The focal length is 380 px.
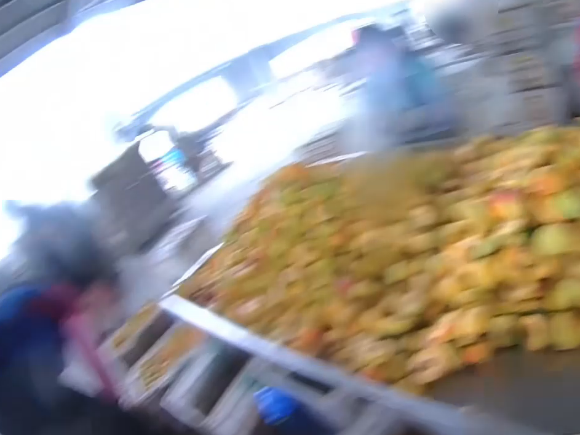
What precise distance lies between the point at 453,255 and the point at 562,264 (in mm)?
238

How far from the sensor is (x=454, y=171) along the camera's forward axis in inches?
42.03

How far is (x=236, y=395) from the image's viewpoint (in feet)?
3.60

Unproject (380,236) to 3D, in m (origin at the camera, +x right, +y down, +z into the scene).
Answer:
(0.232, 0.049, 0.951)

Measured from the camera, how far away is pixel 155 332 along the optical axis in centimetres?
185.6

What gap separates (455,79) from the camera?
202.2 cm

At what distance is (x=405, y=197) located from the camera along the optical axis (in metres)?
1.01

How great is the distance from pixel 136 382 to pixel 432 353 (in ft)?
4.61

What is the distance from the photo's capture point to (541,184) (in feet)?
1.79

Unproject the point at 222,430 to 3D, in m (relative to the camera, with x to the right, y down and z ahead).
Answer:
(-0.263, 0.695, 1.113)

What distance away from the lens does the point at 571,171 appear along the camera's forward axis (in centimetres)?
51.2

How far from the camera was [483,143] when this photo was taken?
119.0 centimetres

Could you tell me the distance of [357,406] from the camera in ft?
2.70

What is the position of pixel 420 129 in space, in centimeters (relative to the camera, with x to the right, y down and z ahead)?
(63.7, -45.6, 178.6)
